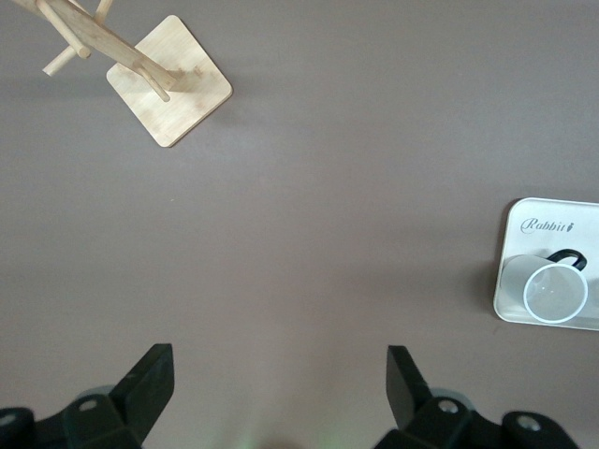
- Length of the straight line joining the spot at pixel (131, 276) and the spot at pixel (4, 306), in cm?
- 26 centimetres.
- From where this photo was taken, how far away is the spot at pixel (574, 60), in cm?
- 58 centimetres.
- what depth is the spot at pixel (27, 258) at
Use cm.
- 67 centimetres.
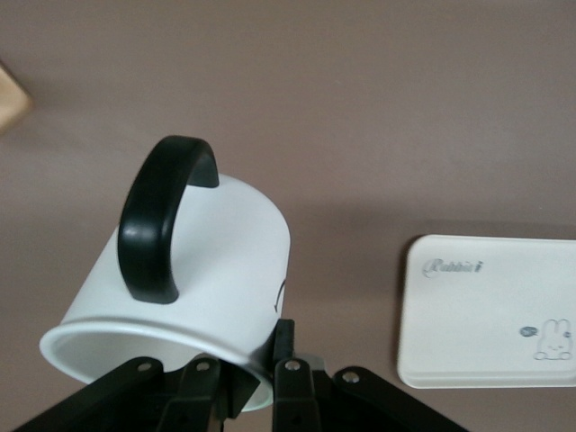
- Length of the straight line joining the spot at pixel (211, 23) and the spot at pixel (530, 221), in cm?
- 51 centimetres.
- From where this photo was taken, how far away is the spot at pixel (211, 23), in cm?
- 43 centimetres.
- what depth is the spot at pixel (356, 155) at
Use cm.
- 46 centimetres.
